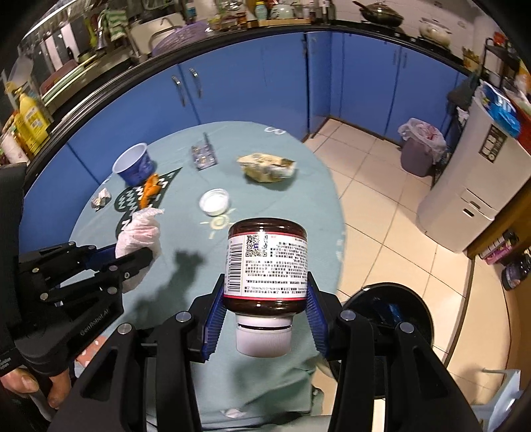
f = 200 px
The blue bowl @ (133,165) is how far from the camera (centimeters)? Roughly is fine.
The camera is 30 cm from the blue bowl @ (133,165).

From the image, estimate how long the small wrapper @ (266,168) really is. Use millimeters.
That's around 75 mm.

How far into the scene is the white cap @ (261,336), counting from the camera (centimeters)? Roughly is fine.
Estimated at 9 cm.

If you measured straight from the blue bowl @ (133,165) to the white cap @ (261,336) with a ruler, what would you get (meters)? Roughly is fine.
Close to 0.36 m.

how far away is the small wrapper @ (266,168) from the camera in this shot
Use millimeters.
Around 254 mm.

